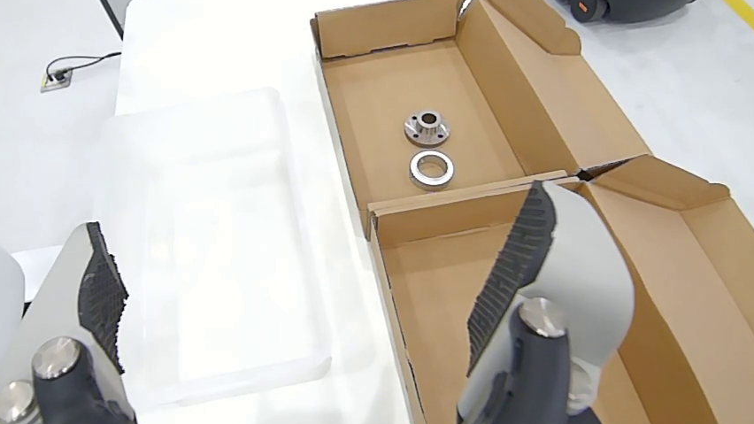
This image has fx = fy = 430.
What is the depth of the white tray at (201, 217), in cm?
48.4
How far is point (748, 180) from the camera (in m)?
1.222
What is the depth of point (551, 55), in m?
0.698
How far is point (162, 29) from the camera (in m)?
0.693
